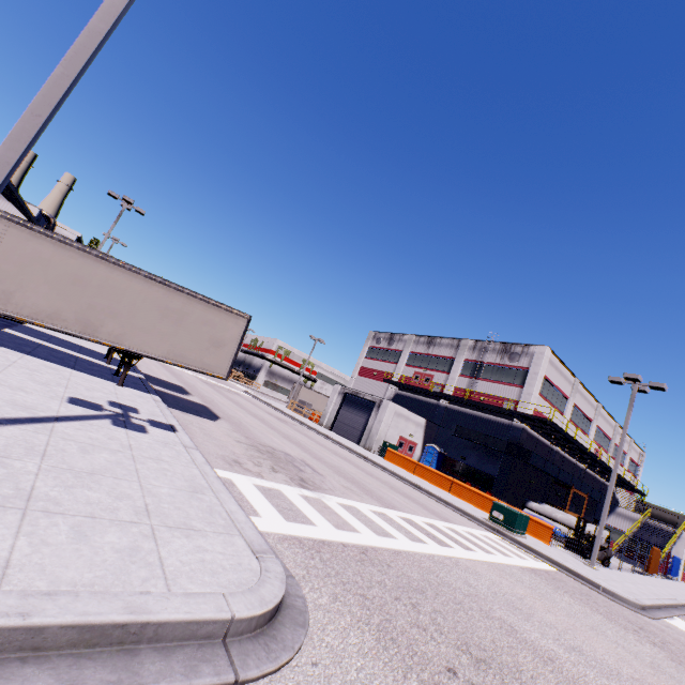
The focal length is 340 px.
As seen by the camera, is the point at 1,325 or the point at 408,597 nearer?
the point at 408,597

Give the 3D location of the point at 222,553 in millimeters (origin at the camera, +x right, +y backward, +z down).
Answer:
(-1482, -4215, 2601)

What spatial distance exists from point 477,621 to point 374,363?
41777 millimetres

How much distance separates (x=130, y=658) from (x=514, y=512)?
18.5 m

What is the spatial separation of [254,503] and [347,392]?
29.6m

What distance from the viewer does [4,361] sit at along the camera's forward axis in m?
8.79

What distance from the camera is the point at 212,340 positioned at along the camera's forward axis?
1346 centimetres

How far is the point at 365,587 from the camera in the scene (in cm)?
556

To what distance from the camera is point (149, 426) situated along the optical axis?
8.47 meters

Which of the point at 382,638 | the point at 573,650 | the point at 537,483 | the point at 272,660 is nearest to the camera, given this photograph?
the point at 272,660

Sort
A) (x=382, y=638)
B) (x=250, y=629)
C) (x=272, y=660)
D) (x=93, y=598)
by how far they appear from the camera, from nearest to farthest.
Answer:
(x=93, y=598) < (x=272, y=660) < (x=250, y=629) < (x=382, y=638)

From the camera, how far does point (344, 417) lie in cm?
3569

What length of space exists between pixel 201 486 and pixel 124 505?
1801mm

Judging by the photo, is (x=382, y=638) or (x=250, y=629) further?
(x=382, y=638)

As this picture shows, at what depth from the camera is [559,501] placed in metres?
36.2

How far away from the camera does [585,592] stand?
12195mm

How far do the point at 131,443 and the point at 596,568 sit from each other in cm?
2155

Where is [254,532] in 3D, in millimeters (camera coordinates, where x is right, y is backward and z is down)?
(-1315, -5102, 2830)

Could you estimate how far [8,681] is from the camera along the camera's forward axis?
2146 millimetres

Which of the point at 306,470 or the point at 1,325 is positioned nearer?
the point at 306,470

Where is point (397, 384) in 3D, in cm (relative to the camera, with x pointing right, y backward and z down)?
(618, -3841, 474)

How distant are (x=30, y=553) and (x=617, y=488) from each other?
205 ft

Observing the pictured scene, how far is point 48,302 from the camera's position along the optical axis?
34.5 feet
